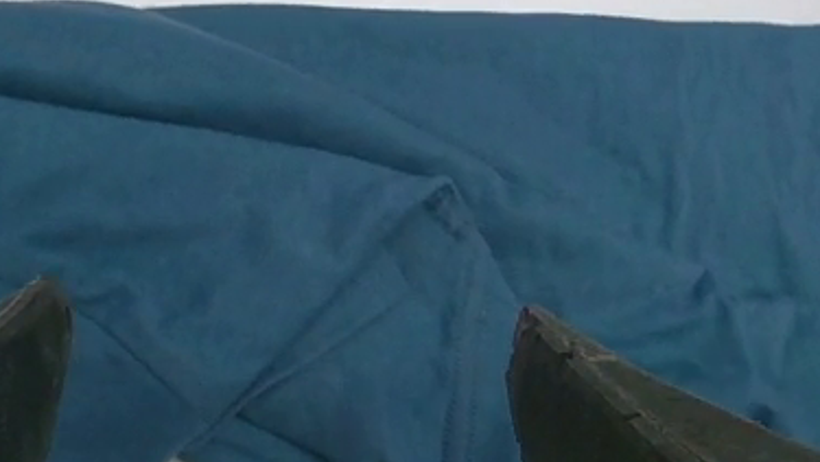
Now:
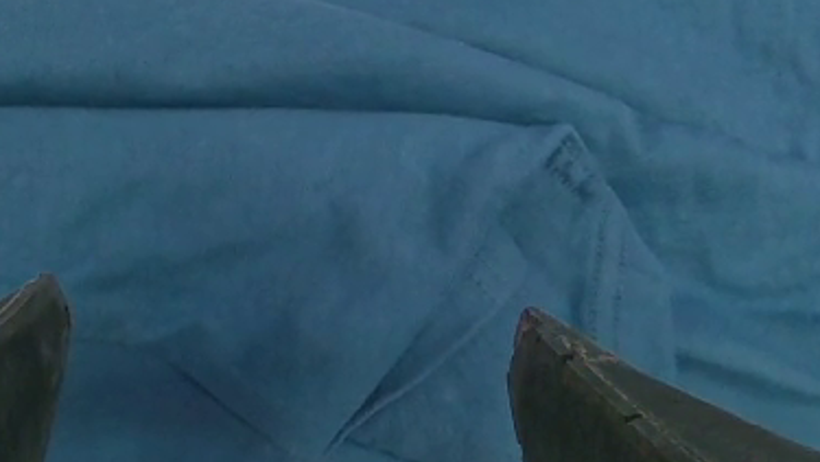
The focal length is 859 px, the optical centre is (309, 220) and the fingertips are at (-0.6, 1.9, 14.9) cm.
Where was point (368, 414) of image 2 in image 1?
[262, 388]
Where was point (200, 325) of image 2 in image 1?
[127, 289]
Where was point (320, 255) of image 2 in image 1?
[235, 246]
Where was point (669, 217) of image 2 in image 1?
[530, 270]
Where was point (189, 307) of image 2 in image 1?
[119, 274]
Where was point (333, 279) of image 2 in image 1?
[244, 267]
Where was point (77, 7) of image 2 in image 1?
[61, 27]
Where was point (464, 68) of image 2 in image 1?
[369, 121]
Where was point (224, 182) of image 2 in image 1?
[161, 178]
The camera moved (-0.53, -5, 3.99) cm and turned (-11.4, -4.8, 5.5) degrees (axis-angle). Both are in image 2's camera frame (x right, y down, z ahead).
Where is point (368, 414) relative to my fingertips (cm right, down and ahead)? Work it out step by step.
In image 1: (262, 388)
Lens distortion: small
Corrected for the turn = (262, 388) rotated by (11.4, 4.8, -5.5) degrees = (342, 215)
Shift in y = 215 - 414 = -199 px
Pixels from centre = 215 - 220 = -5 px
Depth = (focal length × move down - pixels from centre × move ahead) / shift = (859 × (-5) - (-5) × 3.99) / (-199) = (-4295 - (-19.95)) / (-199) = -4275.05 / (-199) = 21.5 cm
Right of the camera = (x - centre x) × depth / focal length = (368 - 309) × 21.5 / 859 = 1.5 cm
Down from the camera = (y - centre y) × depth / focal length = (414 - 220) × 21.5 / 859 = 4.9 cm
From the fingertips = (right, down, depth) - fingertips = (1.5, 4.9, 21.5) - (-0.6, 1.9, 14.9) = (2.1, 3.0, 6.6) cm
Between the fingers? no
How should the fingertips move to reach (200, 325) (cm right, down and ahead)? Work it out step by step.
In image 1: (127, 289)
Lens distortion: small
Corrected for the turn = (127, 289) rotated by (11.4, 4.8, -5.5) degrees = (200, 131)
Shift in y = 131 - 325 = -194 px
Pixels from centre = 131 - 220 = -89 px
Depth = (focal length × move down - pixels from centre × move ahead) / shift = (859 × (-5) - (-89) × 3.99) / (-194) = (-4295 - (-355.11)) / (-194) = -3939.89 / (-194) = 20.3 cm
Right of the camera = (x - centre x) × depth / focal length = (200 - 309) × 20.3 / 859 = -2.6 cm
Down from the camera = (y - centre y) × depth / focal length = (325 - 220) × 20.3 / 859 = 2.5 cm
From the fingertips = (right, down, depth) - fingertips = (-2.6, 2.5, 20.3) - (-0.6, 1.9, 14.9) = (-2.0, 0.6, 5.4) cm
Between the fingers? no
